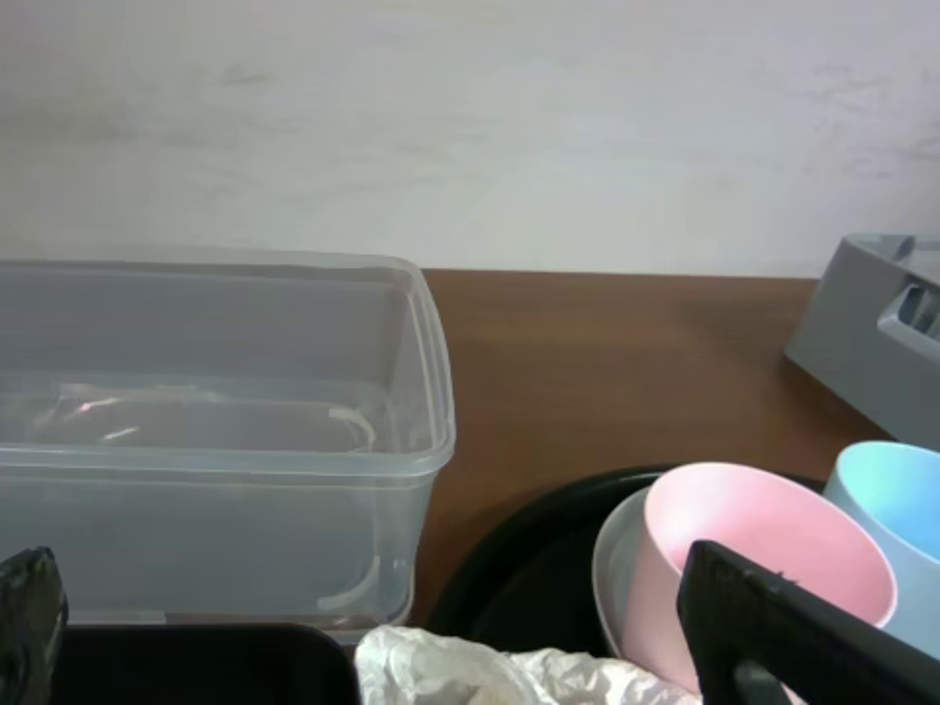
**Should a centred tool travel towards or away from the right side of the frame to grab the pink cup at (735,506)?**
Towards.

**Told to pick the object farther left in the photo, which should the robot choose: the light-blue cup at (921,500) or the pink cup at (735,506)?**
The pink cup.

